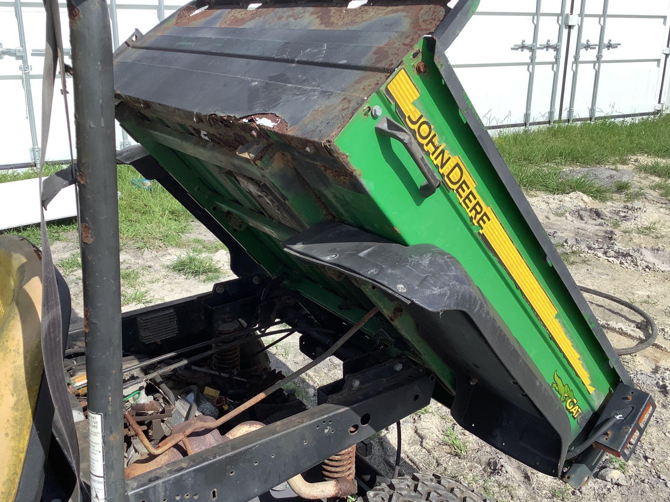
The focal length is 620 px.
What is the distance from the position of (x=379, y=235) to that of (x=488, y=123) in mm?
9057

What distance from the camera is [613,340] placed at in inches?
165

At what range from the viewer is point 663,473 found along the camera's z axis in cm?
292

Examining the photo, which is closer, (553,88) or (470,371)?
(470,371)

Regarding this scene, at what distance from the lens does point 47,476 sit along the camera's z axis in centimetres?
172

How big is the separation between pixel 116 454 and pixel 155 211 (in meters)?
5.25

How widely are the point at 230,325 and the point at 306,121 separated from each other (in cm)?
138

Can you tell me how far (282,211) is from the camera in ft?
5.95

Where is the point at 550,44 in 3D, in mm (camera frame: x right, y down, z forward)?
(3469, -3328, 10176)

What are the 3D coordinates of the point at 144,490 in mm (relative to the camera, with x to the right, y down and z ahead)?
(-433, 546, 1395)

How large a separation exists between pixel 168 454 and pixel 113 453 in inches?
23.2

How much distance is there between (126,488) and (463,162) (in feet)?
3.59

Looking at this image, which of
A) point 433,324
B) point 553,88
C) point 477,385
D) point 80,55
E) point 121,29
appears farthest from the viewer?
point 553,88

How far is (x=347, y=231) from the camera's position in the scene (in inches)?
60.2

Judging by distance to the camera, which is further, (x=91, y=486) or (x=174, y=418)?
(x=174, y=418)

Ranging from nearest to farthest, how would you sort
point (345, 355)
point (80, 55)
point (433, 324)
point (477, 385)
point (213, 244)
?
point (80, 55)
point (433, 324)
point (477, 385)
point (345, 355)
point (213, 244)

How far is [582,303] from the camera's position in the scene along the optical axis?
184cm

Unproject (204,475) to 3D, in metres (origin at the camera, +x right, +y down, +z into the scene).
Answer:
(-0.32, 0.55, 1.51)

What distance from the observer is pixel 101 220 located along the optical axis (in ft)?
3.67

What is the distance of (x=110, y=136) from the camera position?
110 centimetres

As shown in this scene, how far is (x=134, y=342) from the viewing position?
2.53 metres

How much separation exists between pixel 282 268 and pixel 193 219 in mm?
3825

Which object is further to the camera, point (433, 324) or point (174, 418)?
point (174, 418)
